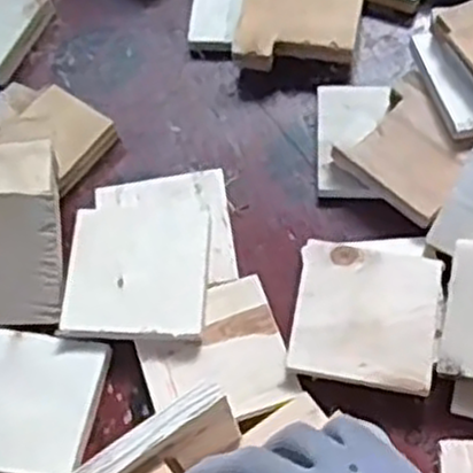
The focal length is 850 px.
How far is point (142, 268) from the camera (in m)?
0.562
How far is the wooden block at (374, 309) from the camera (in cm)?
55.0
